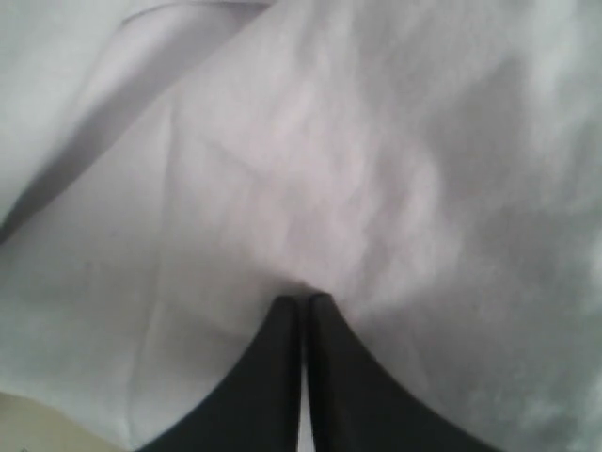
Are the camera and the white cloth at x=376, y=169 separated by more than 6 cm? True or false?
true
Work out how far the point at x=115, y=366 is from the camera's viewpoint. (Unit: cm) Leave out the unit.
12.5
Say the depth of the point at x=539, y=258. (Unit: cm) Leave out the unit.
10.9
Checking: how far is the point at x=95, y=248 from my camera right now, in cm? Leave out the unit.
12.4
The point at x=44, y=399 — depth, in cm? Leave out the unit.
13.0
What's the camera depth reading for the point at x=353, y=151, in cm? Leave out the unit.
11.2
